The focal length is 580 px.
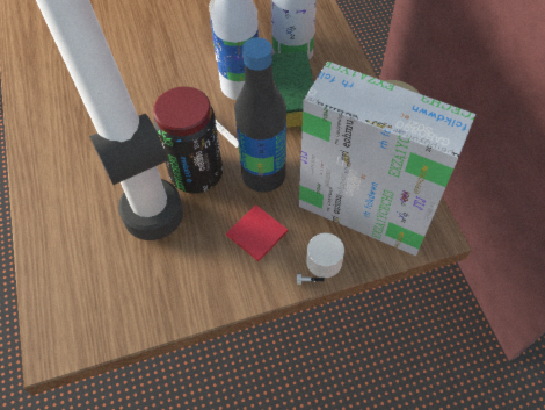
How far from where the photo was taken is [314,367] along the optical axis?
58.83 inches

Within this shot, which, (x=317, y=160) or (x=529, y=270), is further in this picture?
(x=529, y=270)

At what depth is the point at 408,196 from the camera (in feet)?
2.06

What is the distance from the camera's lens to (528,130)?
113.3cm

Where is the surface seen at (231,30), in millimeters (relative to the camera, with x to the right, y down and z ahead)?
(-53, -223, 741)

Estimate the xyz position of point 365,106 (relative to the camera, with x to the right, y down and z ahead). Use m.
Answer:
(0.093, -0.098, 0.574)

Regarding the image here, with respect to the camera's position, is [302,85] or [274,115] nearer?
[274,115]

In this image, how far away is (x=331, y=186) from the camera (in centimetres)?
68.5

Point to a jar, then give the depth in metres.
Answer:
(189, 138), 0.672 metres

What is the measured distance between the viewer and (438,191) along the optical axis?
1.952 feet

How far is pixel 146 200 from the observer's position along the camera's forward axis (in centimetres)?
68.7

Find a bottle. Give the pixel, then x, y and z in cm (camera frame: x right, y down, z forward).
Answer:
[232, 19], at (-5.1, -23.5, 73.0)

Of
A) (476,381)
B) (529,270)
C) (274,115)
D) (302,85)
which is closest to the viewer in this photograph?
(274,115)

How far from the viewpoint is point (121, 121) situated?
59.7 cm

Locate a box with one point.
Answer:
[377, 155]

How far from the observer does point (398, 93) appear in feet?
1.91

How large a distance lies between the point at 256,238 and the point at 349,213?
120 millimetres

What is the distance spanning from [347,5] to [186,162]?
1689 millimetres

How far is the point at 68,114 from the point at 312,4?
38.2 cm

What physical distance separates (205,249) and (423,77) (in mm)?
1003

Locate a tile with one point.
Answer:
[256,232]
